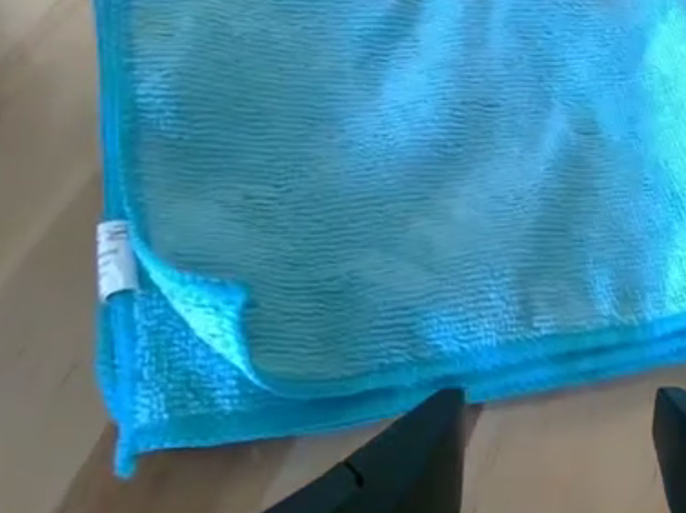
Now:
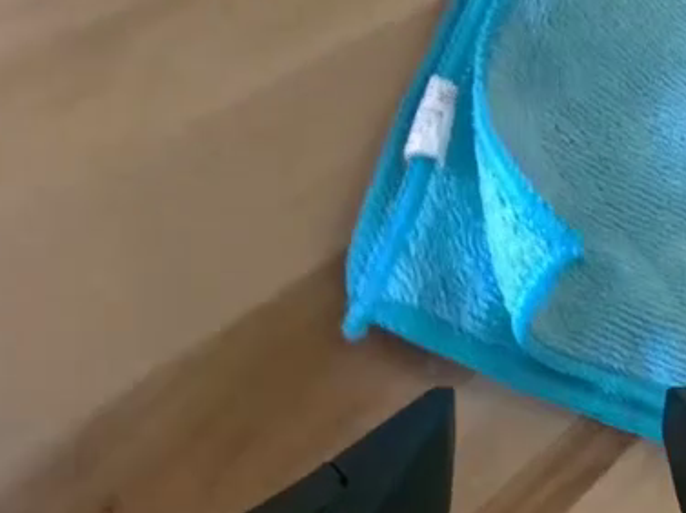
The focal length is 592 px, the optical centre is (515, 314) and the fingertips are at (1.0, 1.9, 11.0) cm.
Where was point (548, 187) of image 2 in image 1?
[252, 250]
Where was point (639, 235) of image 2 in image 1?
[376, 237]
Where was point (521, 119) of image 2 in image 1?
[200, 211]
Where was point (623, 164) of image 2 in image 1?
[329, 189]
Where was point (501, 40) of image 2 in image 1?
[142, 161]
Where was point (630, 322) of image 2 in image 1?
[394, 317]
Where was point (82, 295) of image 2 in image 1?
out of view
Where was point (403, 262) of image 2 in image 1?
[141, 390]
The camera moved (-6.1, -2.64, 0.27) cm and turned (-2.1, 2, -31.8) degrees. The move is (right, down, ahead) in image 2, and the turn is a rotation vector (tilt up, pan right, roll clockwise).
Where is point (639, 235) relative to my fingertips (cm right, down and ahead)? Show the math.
In image 1: (376, 237)
Lens distortion: small
With the camera's turn undone = (376, 237) rotated by (2.1, -2, 31.8) degrees = (422, 147)
Shift in x = 422 − 639 = -217 px
Pixels from centre = 422 − 515 = -93 px
Depth = (focal length × move right − pixels from centre × move ahead) ÷ shift = (592 × (-6.1) − (-93) × 0.27) ÷ (-217) = (-3611.2 − (-25.11)) ÷ (-217) = -3586.09 ÷ (-217) = 16.5 cm
Right of the camera = (x − centre x) × depth ÷ focal length = (639 − 515) × 16.5 ÷ 592 = 3.5 cm
Down from the camera = (y − centre y) × depth ÷ focal length = (235 − 314) × 16.5 ÷ 592 = -2.2 cm
Offset = (right, down, depth) − fingertips = (3.5, -2.2, 16.5) − (1.0, 1.9, 11.0) = (2.5, -4.1, 5.5) cm
Between the fingers? no
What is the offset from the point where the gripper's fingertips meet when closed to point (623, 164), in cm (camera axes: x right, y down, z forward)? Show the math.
In image 1: (329, 189)
Lens distortion: small
With the camera's turn undone = (329, 189) rotated by (2.1, -2, 31.8) degrees = (407, 79)
Shift in x = 407 − 623 = -216 px
Pixels from centre = 407 − 515 = -108 px
Depth = (focal length × move right − pixels from centre × move ahead) ÷ shift = (592 × (-6.1) − (-108) × 0.27) ÷ (-216) = (-3611.2 − (-29.16)) ÷ (-216) = -3582.04 ÷ (-216) = 16.6 cm
Right of the camera = (x − centre x) × depth ÷ focal length = (623 − 515) × 16.6 ÷ 592 = 3.0 cm
Down from the camera = (y − centre y) × depth ÷ focal length = (164 − 314) × 16.6 ÷ 592 = -4.2 cm
Offset = (right, down, depth) − fingertips = (3.0, -4.2, 16.6) − (1.0, 1.9, 11.0) = (2.0, -6.1, 5.6) cm
Between the fingers? no
